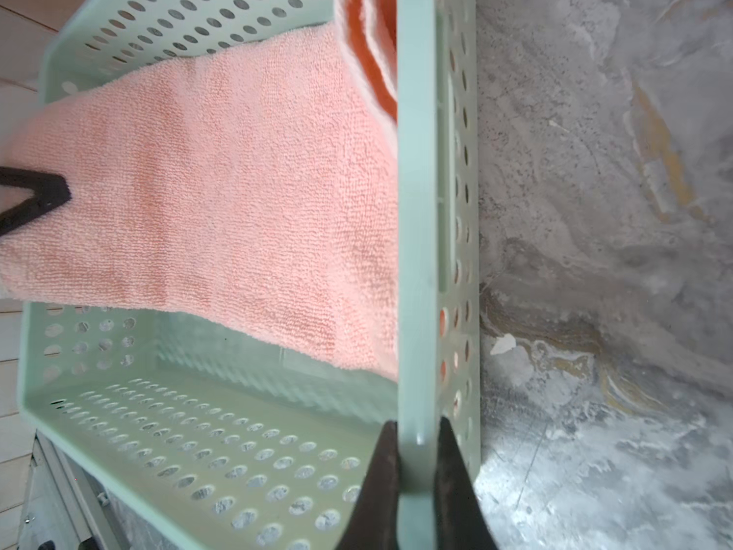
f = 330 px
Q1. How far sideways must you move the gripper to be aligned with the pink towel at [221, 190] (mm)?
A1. left by 123

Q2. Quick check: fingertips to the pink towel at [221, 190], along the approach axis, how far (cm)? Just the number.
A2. 14.6

